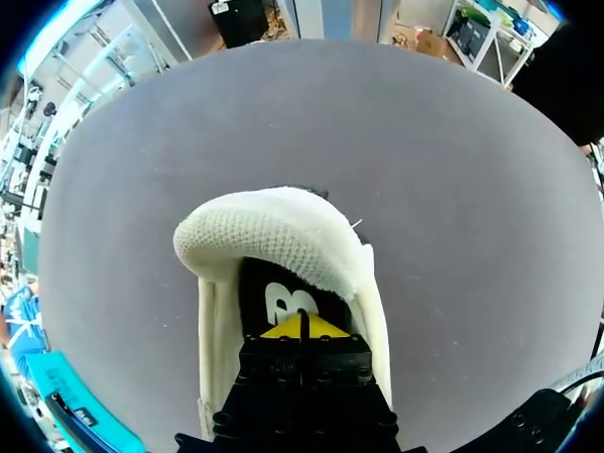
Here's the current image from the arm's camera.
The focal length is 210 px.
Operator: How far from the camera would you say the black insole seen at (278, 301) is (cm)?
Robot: approx. 11 centimetres
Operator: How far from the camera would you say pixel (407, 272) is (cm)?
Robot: approx. 15 centimetres
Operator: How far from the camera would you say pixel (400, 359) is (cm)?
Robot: approx. 13 centimetres
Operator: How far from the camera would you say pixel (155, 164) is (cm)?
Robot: approx. 20 centimetres
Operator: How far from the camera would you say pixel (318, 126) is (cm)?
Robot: approx. 18 centimetres
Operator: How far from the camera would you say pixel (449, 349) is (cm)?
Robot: approx. 13 centimetres
